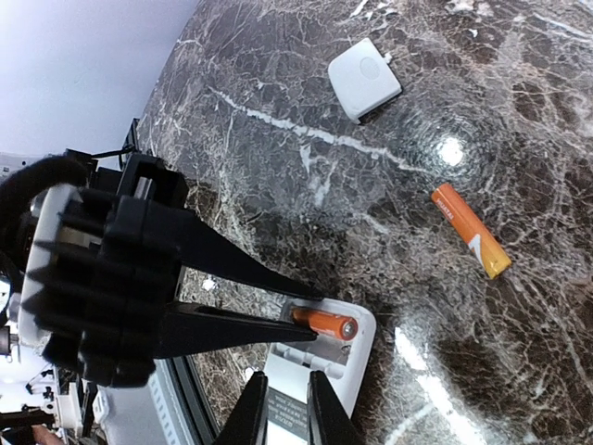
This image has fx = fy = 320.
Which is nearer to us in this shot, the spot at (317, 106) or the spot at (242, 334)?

The spot at (242, 334) is in front.

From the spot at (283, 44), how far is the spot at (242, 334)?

They're about 0.221 meters apart.

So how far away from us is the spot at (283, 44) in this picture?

Roughly 0.234 meters.

